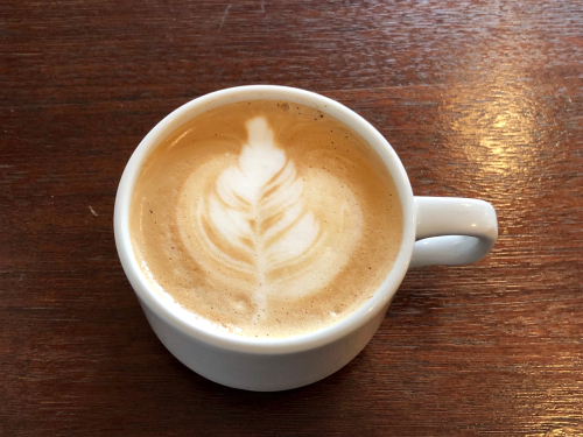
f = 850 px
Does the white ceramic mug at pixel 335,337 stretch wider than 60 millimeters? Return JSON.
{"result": true}
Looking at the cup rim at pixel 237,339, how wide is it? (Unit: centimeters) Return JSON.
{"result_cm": 9.6}
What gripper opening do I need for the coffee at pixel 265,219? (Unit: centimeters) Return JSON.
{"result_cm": 9.1}
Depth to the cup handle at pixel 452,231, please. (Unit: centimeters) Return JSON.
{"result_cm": 27.7}
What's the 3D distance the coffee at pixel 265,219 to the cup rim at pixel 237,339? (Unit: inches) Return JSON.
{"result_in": 1.9}
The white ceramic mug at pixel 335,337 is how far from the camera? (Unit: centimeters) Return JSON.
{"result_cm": 25.9}
